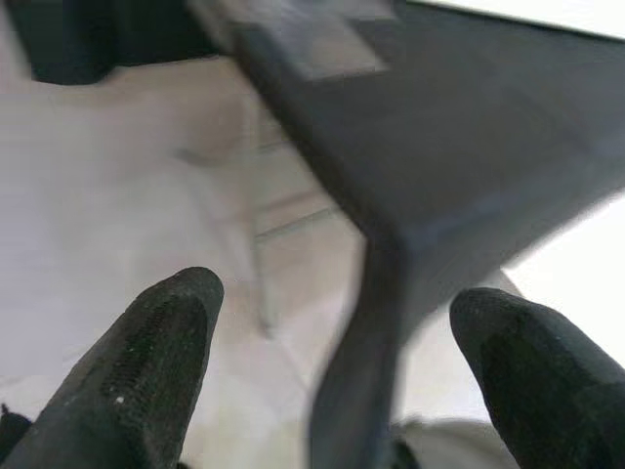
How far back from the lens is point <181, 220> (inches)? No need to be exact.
34 inches
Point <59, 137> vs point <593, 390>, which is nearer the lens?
Point <593, 390>
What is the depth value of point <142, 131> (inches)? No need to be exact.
37 inches
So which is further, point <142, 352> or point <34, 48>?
Point <34, 48>
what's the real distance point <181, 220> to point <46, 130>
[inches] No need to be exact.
14 inches
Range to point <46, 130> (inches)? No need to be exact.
34 inches
